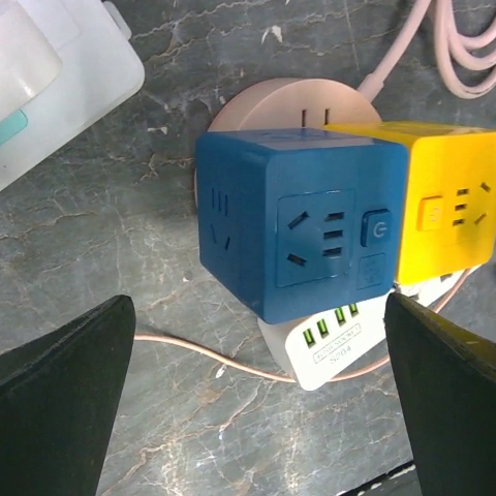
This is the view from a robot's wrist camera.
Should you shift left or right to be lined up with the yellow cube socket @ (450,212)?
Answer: right
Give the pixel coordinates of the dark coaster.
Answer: dark coaster not found
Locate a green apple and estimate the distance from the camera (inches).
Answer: not in this picture
